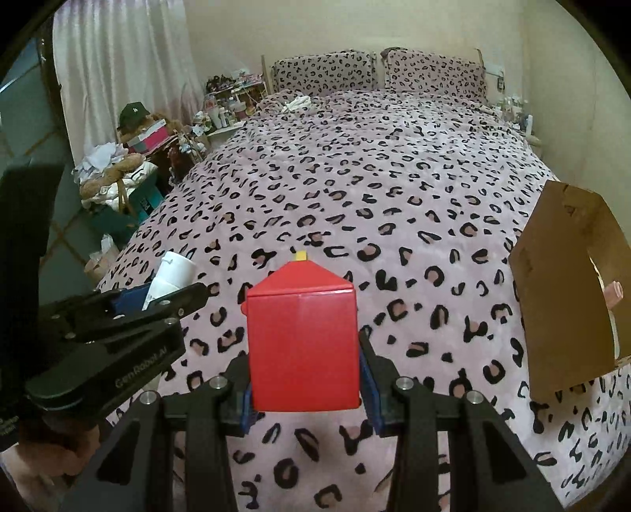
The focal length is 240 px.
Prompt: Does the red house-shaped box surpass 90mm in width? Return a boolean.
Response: False

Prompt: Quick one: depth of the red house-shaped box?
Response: 81mm.

